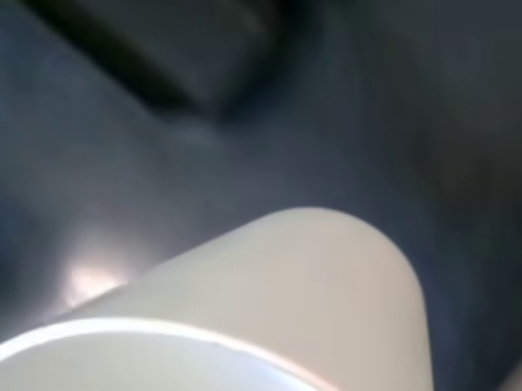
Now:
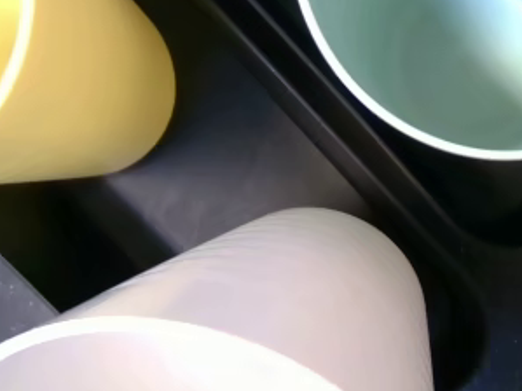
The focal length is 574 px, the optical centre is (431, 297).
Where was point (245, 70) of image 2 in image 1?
out of view
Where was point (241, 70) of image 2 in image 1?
out of view
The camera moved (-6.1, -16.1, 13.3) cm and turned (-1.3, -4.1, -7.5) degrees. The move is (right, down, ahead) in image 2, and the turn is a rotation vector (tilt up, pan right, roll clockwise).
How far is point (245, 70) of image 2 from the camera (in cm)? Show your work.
Same point in image 1: out of view, so can't triangulate
Depth: about 18.3 cm
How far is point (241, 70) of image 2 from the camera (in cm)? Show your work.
Same point in image 1: out of view, so can't triangulate
Depth: about 18.3 cm
